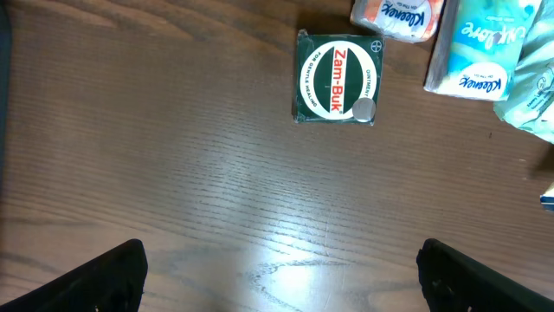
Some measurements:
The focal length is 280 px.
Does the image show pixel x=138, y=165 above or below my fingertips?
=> Pixel x=138, y=165 appears above the fingertips in the image.
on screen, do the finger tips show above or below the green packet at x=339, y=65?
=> The finger tips appear below the green packet at x=339, y=65 in the image.
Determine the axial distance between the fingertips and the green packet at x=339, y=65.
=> Around 13.7 cm forward.
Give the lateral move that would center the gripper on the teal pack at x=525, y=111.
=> 17.7 cm right, roughly.
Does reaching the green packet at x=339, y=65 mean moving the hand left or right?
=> right
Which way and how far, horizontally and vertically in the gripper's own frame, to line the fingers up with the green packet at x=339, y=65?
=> It's 4.3 cm right and 4.2 cm up in the gripper's frame.
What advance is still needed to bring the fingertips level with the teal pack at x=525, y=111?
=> Estimated 12.3 cm.
